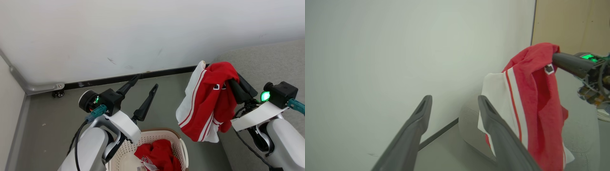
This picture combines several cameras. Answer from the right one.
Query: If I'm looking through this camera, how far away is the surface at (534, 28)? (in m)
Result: Estimated at 1.617 metres.
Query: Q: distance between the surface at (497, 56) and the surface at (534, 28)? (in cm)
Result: I get 97.4 centimetres.
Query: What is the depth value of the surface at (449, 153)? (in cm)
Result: Close to 79.3 centimetres.
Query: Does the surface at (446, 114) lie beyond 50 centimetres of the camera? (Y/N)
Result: Y
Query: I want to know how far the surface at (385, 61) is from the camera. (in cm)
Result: 56.9 centimetres or so.
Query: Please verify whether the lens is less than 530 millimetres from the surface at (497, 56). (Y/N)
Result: N
